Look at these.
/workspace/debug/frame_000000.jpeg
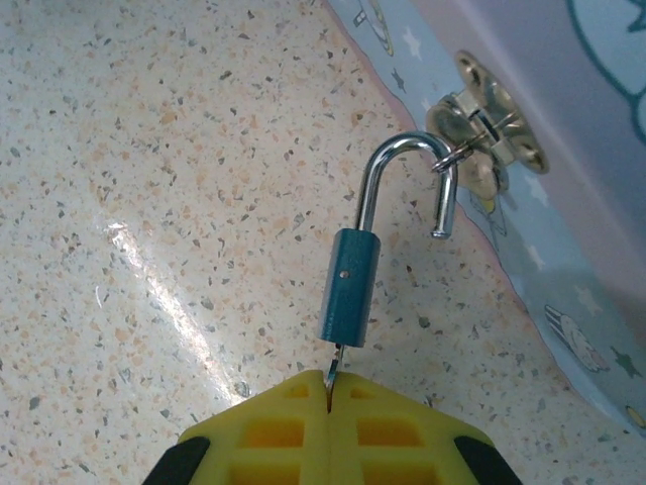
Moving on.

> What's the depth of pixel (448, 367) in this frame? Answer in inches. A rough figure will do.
5 inches
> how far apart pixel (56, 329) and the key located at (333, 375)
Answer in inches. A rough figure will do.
4 inches
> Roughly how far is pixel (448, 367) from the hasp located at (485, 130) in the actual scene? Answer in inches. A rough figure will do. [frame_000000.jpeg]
3 inches
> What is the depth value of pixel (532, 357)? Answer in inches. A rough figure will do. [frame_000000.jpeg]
5 inches
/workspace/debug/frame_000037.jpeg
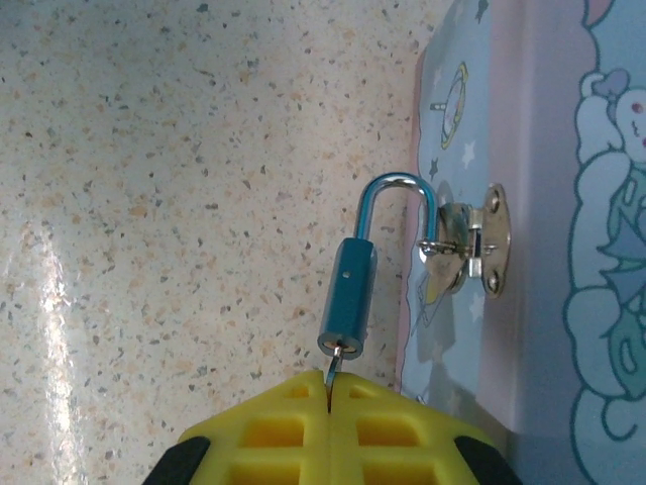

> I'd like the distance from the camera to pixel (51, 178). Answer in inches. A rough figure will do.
5 inches
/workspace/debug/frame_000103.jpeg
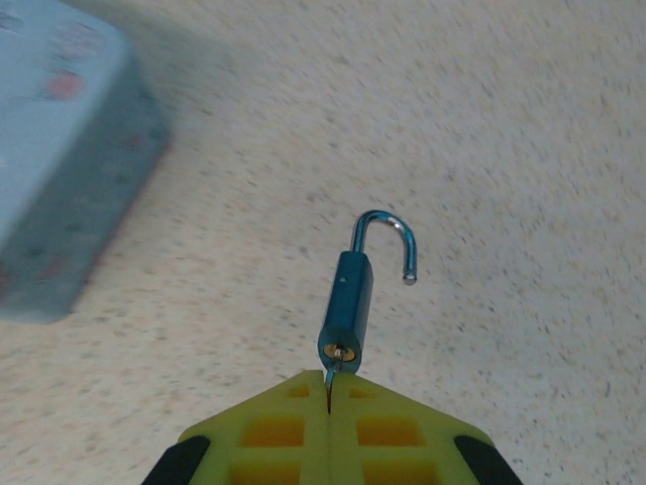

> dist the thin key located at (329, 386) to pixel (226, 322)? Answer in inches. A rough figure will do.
5 inches
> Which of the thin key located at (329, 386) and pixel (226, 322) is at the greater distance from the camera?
pixel (226, 322)
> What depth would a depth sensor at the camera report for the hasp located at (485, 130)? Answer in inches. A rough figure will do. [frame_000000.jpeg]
3 inches
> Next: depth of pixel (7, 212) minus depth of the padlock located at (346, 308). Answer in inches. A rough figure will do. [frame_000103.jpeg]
2 inches
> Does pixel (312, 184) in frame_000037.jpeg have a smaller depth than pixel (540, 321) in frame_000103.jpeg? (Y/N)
Y
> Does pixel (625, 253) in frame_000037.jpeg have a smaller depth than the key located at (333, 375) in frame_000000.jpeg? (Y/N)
Y
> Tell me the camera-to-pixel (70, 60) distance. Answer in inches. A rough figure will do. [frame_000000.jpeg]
6 inches
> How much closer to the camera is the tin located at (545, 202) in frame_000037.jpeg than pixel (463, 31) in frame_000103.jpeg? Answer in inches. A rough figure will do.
8 inches
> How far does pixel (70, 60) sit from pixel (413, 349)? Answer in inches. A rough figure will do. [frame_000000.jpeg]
6 inches
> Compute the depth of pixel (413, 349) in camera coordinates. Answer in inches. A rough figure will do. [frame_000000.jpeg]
5 inches
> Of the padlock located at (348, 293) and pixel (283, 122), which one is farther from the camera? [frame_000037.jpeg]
pixel (283, 122)
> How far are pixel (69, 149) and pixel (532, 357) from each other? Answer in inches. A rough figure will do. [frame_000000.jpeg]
7 inches
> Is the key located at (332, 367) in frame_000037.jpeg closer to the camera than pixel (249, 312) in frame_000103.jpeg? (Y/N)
Y
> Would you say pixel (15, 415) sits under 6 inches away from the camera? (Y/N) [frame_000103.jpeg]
N
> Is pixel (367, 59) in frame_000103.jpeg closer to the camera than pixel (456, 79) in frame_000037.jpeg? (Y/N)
N
